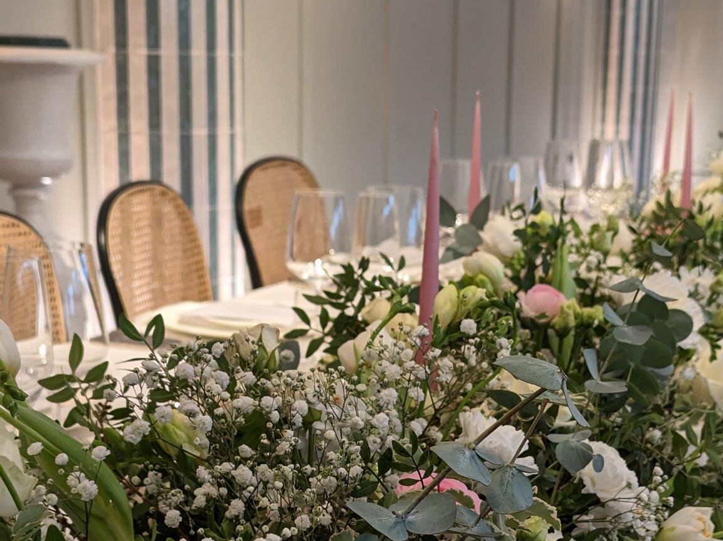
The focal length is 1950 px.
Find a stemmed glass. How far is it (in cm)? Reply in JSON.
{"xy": [79, 291], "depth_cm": 213.3}
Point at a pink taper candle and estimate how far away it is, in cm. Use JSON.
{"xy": [430, 239], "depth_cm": 147.1}
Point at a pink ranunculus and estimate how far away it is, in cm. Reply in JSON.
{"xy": [440, 487], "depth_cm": 121.7}
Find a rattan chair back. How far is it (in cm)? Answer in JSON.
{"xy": [150, 249], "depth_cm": 423.1}
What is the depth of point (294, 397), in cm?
127.7
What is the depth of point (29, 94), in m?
5.05
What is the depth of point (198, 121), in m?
6.02
